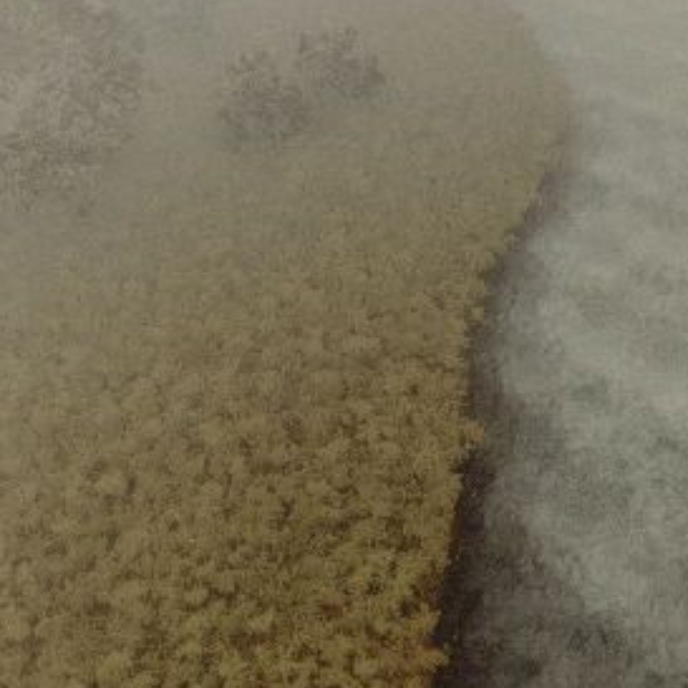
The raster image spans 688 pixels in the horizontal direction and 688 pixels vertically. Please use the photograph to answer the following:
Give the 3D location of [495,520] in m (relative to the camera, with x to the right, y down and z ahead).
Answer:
(3.05, 3.52, 16.74)

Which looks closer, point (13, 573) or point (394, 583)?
point (394, 583)

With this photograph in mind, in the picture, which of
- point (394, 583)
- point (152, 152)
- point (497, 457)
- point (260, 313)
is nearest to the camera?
point (394, 583)

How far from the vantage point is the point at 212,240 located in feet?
85.1

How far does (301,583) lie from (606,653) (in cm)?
551

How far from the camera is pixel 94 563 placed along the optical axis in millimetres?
16809

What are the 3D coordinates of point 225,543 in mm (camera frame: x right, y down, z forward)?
(-2440, 4012, 16713)

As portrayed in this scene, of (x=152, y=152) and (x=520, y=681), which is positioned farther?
(x=152, y=152)

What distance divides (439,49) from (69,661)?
30721 millimetres

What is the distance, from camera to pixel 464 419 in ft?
60.5

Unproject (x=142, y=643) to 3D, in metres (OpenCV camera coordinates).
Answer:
(-3.83, 5.62, 15.56)

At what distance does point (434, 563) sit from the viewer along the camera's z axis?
52.8 ft

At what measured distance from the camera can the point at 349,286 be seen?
910 inches

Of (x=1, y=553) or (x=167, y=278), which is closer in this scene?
(x=1, y=553)

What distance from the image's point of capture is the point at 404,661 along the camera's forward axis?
14.4 metres

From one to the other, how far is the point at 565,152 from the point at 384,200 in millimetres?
6603

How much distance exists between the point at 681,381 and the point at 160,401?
12700 mm

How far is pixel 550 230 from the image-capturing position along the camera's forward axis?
24533 millimetres

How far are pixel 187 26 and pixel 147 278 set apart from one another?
18007 mm

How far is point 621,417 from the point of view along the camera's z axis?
18.6 meters

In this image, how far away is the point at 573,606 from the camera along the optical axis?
1516 cm

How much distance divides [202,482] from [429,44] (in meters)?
26.4

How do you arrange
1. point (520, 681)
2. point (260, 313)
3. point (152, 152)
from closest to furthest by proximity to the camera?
point (520, 681), point (260, 313), point (152, 152)
